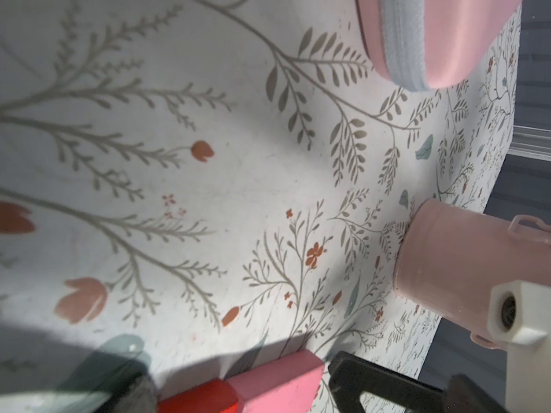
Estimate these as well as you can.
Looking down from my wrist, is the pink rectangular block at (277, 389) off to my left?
yep
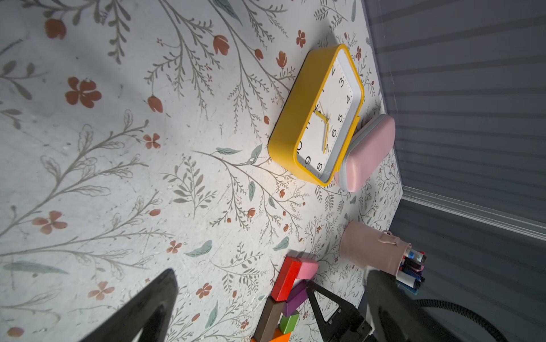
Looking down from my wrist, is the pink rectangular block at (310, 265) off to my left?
nope
